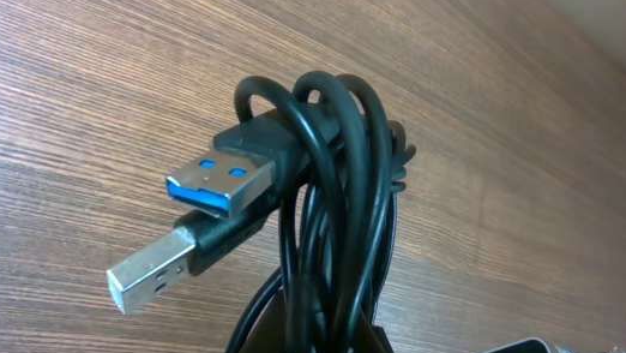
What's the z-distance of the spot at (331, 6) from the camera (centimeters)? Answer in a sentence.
In this image, the depth of the spot at (331, 6) is roughly 32.8 cm.
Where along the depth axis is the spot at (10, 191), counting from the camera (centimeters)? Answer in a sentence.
From the lens, the spot at (10, 191) is about 19.8 cm away.
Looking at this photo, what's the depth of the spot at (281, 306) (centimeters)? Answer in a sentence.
In this image, the depth of the spot at (281, 306) is roughly 8.3 cm.
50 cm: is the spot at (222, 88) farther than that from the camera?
no
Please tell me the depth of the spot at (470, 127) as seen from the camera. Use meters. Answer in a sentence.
In camera coordinates, the spot at (470, 127) has a depth of 0.398 m.
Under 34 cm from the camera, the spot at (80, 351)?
yes
